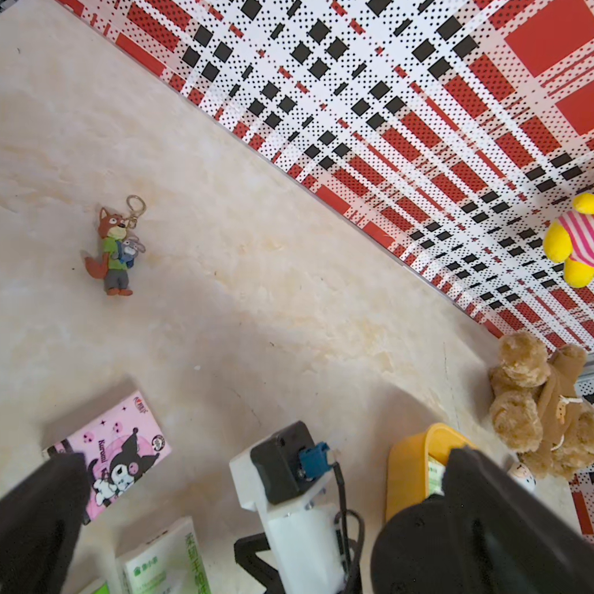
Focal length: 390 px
Q1. Is the gap between the fingertips and the keychain charm at pixel 118,248 smaller than 10 cm? Yes or no?
A1. No.

